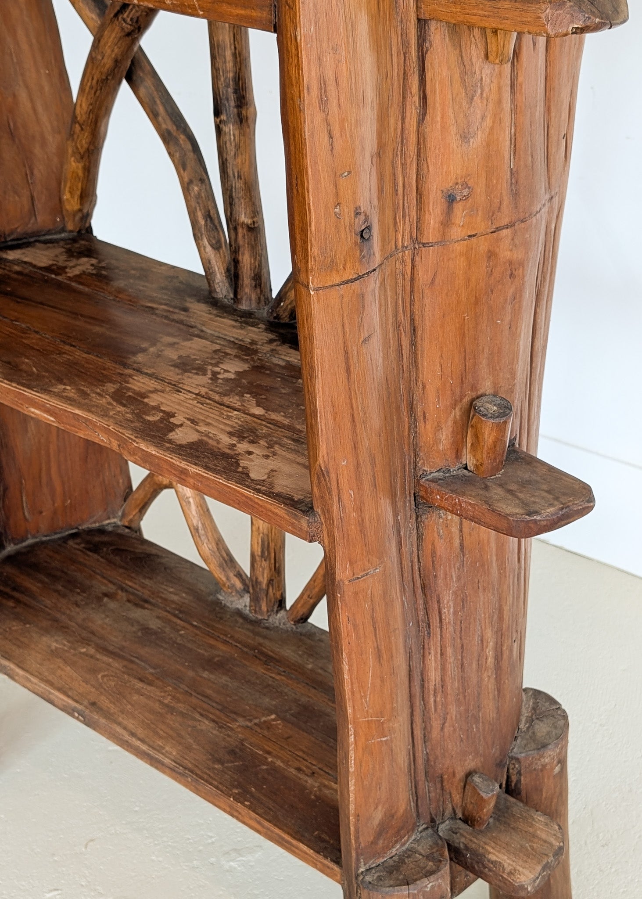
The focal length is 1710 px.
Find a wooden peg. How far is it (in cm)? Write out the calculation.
Location: (488, 435)
Edge pixels: (483, 476), (493, 397)
Size in pixels = sqrt((493 - 483)^2 + (476 - 397)^2) = 80 px
True size: about 6.5 cm
Distance = focal length * true size / size in pixels = 1710 * 6.5 / 80 = 138.9 cm
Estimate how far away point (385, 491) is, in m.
1.362
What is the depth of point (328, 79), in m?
1.188
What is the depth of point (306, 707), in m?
1.726
